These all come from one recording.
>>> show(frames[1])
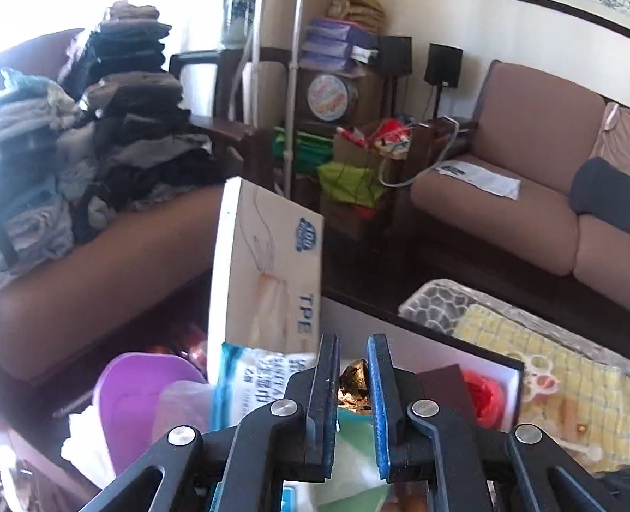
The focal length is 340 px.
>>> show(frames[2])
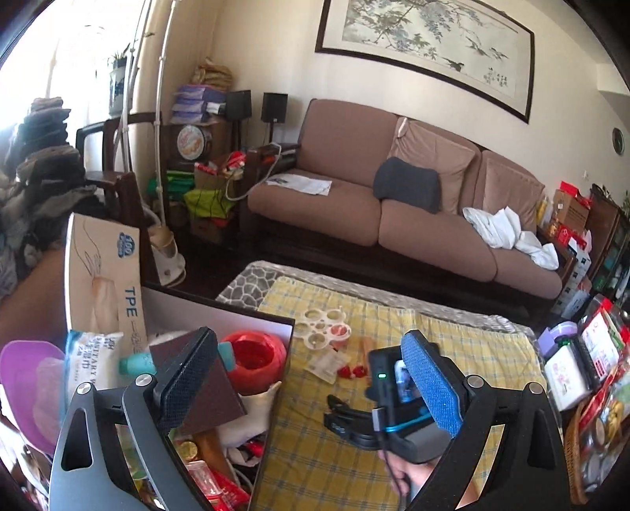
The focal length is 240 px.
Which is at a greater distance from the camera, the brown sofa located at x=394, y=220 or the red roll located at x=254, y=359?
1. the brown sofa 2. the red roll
1
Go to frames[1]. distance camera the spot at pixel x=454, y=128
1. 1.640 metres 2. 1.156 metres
2
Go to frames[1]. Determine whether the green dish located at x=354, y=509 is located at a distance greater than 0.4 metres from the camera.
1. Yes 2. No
2
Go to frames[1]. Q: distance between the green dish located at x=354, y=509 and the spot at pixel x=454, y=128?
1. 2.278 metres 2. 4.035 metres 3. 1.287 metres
3
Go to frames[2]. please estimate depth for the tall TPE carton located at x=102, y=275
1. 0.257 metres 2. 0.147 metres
1
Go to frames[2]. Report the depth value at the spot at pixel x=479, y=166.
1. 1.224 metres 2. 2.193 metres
1
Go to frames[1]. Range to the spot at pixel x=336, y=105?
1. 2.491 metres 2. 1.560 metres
2
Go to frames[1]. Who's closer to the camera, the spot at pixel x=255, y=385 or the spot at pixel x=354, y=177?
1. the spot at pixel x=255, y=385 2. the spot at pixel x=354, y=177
1
